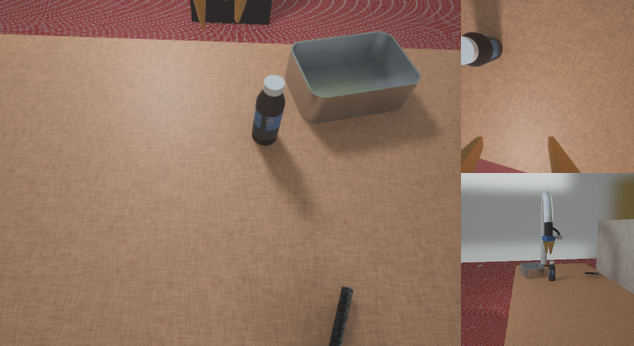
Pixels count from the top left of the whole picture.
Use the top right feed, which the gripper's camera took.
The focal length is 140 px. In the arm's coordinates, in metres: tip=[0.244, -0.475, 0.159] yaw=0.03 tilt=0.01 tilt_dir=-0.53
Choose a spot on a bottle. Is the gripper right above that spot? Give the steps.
Bottle: pixel (473, 49)
Where the gripper would land: (524, 78)
Error right in the image ≈ -0.049 m
Error up in the image ≈ 0.059 m
Image right, in the arm's axes = (cos(yaw), sin(yaw)) = (cos(0.03), sin(0.03)) = (1.000, 0.030)
Image up, in the arm's axes = (-sin(yaw), cos(yaw)) = (-0.030, 1.000)
Move = error right * image right + error up * image up = -0.049 * (1.000, 0.030) + 0.059 * (-0.030, 1.000) = (-0.051, 0.058) m
Goal = tip + move = (0.244, -0.475) + (-0.051, 0.058) = (0.193, -0.417) m
Distance to move = sqrt((-0.051)^2 + 0.058^2) = 0.077 m
Lined up (within 0.02 m)? 0.077 >= 0.02, so no
